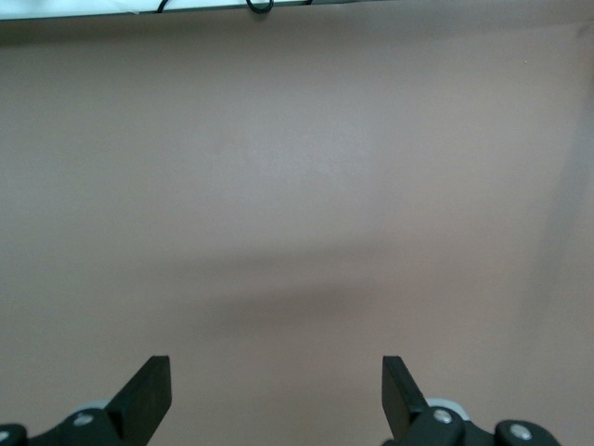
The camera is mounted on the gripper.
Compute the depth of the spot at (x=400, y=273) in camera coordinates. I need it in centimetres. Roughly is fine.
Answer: 57 centimetres, roughly.
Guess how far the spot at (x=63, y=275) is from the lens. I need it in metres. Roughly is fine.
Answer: The spot at (x=63, y=275) sits about 0.55 metres away.
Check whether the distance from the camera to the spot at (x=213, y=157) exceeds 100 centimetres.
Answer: no
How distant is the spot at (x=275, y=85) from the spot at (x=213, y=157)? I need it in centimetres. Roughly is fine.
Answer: approx 14 centimetres
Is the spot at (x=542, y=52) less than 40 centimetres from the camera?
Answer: no
